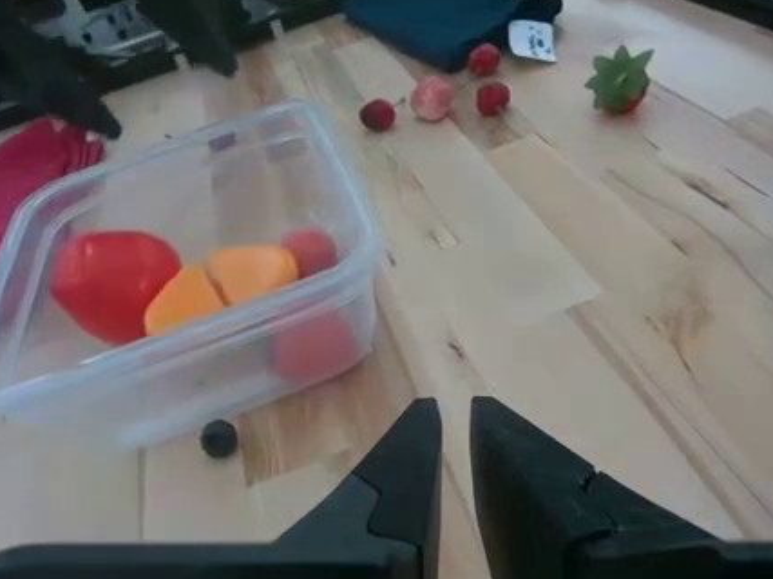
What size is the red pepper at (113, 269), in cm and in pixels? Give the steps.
Real span ≈ 5.3 cm
Opposite edges: (83, 328), (133, 232)
Span in the image = √((133 − 83)² + (328 − 232)²) = 108 px
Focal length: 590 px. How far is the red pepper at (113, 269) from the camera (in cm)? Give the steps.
Depth = focal length × real span ÷ span in the image = 590 × 5.3 ÷ 108 = 29.0 cm
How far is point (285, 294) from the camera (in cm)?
21.1
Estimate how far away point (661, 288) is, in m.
0.262
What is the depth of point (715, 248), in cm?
27.3
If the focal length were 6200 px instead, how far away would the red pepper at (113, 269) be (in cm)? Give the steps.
Depth = focal length × real span ÷ span in the image = 6200 × 5.3 ÷ 108 = 304.3 cm
